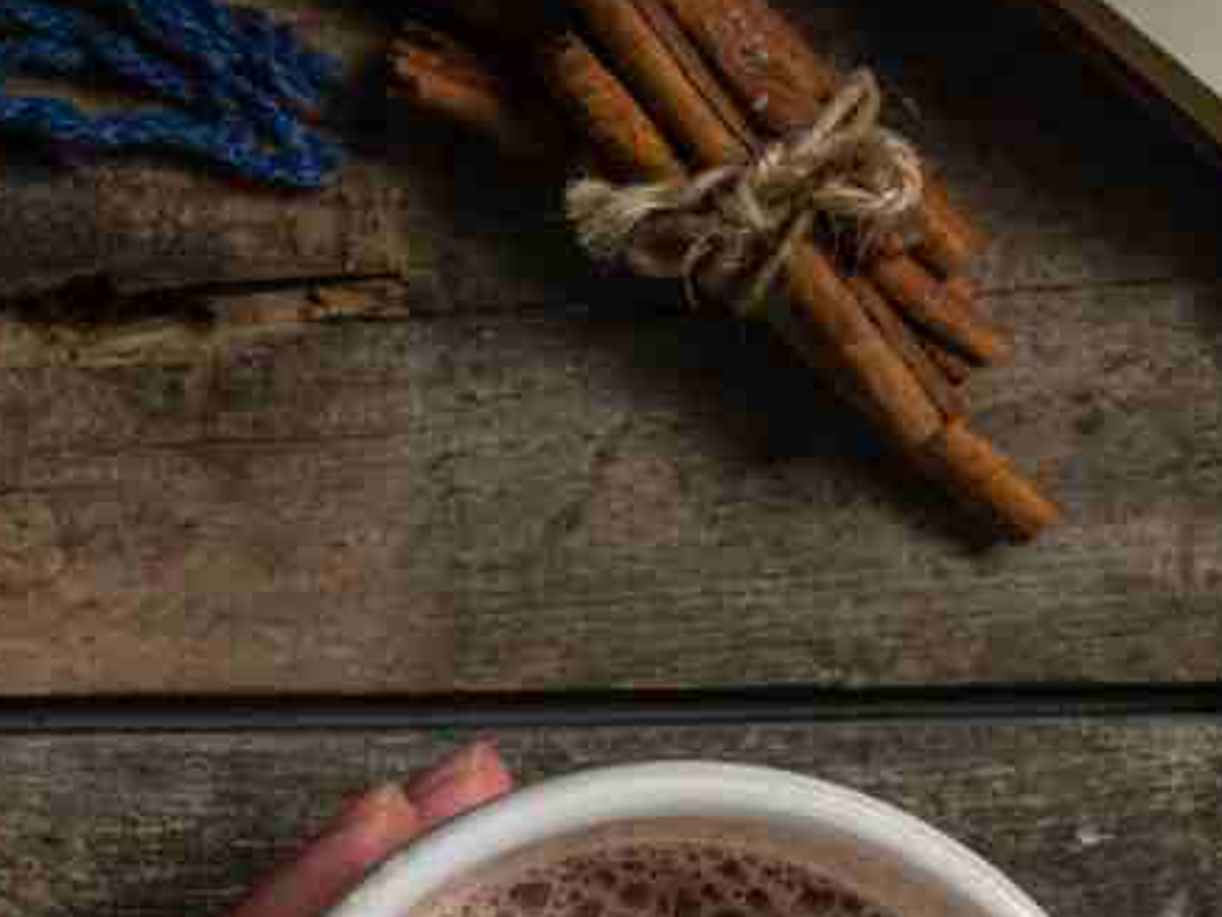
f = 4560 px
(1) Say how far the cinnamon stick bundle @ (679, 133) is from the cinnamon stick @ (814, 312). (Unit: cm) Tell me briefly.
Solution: ~2.4 centimeters
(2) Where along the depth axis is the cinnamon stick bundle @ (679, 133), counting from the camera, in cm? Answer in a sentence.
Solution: The cinnamon stick bundle @ (679, 133) sits about 49.6 centimeters away.
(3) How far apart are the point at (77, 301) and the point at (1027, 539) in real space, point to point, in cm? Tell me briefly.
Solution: Best guess: 11.0 centimeters.
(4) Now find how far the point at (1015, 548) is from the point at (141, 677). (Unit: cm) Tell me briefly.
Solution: roughly 10.0 centimeters
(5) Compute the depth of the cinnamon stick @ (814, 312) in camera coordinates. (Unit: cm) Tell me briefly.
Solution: Looks like 50.0 centimeters.
